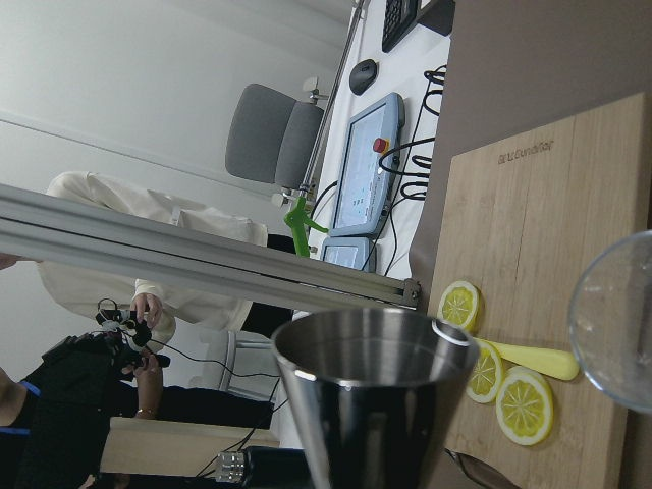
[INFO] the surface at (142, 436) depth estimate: 41.4 inches
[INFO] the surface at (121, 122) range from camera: 91.1 inches
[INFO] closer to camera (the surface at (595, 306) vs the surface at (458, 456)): the surface at (595, 306)
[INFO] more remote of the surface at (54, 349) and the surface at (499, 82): the surface at (54, 349)
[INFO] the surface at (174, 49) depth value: 95.8 inches
